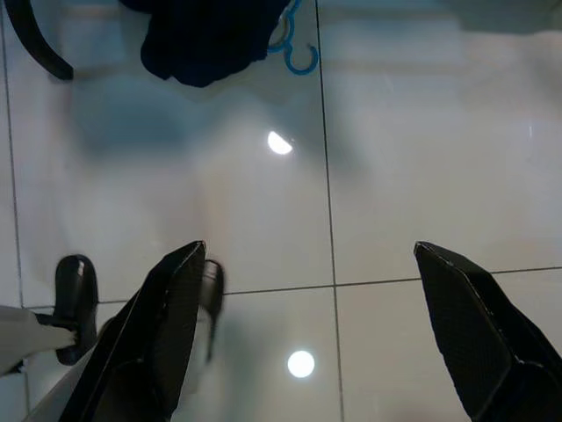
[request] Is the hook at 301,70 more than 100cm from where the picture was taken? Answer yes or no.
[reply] no
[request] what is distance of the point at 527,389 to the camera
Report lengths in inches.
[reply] approximately 2.7in
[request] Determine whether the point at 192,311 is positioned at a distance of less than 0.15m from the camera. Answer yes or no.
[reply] yes
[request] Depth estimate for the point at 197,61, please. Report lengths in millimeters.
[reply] approximately 596mm
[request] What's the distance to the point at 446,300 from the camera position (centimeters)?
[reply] approximately 9.4cm
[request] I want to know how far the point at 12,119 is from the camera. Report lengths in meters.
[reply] approximately 0.595m
